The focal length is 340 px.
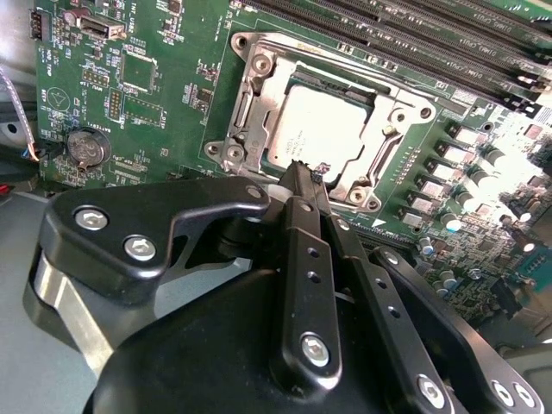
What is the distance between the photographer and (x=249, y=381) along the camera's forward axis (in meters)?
0.060

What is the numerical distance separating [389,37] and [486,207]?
0.108 m

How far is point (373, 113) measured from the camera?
0.525 ft

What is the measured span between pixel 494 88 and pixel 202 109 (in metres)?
0.138

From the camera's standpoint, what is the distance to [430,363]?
2.82 inches

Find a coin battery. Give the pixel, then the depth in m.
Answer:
(87,147), 0.183 m

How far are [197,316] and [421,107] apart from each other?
14.4cm

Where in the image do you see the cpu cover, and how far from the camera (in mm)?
(256, 97), 162 mm

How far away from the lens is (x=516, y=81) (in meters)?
0.149

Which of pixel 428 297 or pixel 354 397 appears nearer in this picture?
pixel 354 397

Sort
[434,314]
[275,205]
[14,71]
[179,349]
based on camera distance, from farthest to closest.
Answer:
[14,71], [275,205], [434,314], [179,349]

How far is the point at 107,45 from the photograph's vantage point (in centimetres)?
16.1

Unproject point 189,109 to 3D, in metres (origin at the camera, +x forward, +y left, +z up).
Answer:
(0.174, 0.044, 0.049)

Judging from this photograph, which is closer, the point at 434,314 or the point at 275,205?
the point at 434,314

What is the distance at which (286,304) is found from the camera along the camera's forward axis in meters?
0.072

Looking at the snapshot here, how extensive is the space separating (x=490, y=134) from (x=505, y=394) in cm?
13.0

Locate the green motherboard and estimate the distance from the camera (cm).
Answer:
(165,96), 17.1 cm

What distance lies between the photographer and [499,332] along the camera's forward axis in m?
0.218

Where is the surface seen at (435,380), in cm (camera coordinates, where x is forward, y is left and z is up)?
(6.8, -3.2, -3.5)

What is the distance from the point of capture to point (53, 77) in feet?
0.561
